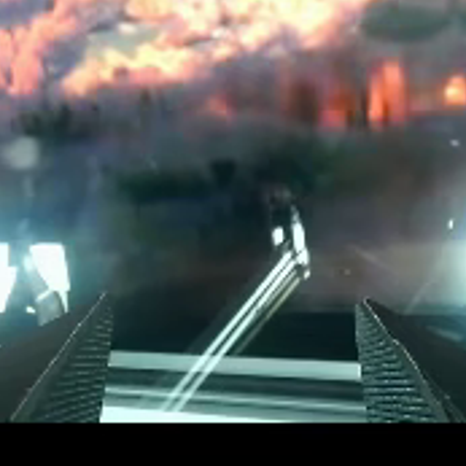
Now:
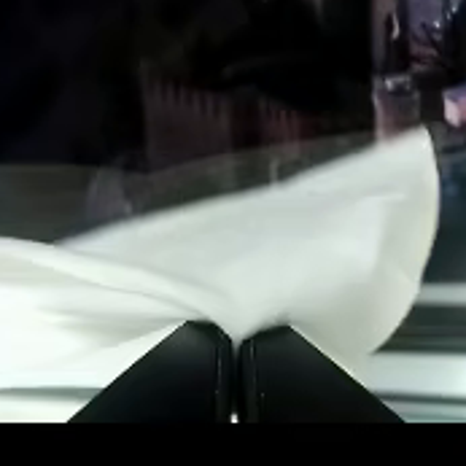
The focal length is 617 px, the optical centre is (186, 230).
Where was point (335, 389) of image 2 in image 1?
on the gripper
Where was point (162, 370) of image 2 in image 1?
on the gripper
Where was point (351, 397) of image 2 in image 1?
on the gripper
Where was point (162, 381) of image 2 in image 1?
on the gripper
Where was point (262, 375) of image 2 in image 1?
on the gripper
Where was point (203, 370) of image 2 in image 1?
on the gripper
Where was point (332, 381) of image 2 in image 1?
on the gripper
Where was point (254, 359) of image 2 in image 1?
on the gripper
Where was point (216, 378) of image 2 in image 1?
on the gripper
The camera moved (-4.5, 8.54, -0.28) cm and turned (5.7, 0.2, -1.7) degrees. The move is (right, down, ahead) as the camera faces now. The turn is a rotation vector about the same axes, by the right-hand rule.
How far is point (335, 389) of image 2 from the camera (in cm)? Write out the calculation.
Same point in image 1: it moves with the camera, so can't triangulate
Depth: about 11.5 cm
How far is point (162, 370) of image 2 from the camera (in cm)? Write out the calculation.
Same point in image 1: it moves with the camera, so can't triangulate
Depth: about 12.4 cm
